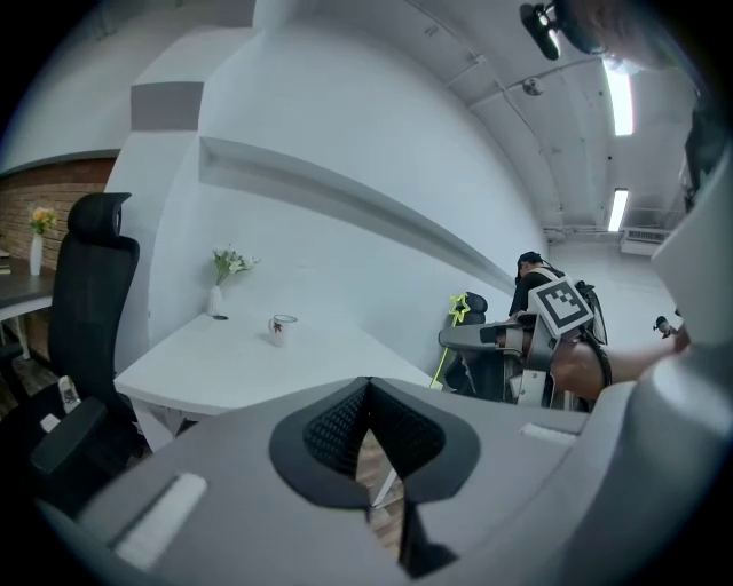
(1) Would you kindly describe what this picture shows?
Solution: A fisheye view past a gripper's dark jaws shows a white table with a mug and a vase of white flowers, with black office chairs and a person in dark clothing nearby.
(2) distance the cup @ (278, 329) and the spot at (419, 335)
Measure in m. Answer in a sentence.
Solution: distance from the cup @ (278, 329) to the spot at (419, 335) is roughly 1.009 m
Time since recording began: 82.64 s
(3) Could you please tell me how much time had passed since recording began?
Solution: 82.64 seconds had passed since recording began.
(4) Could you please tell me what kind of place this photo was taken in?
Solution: An indoor office or workspace
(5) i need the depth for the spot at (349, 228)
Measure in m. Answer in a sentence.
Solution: The camera depth at the spot at (349, 228) is 0.893 m.
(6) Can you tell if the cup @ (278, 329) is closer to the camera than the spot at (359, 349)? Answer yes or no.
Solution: Yes.
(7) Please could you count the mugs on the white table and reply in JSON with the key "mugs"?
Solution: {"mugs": 1}
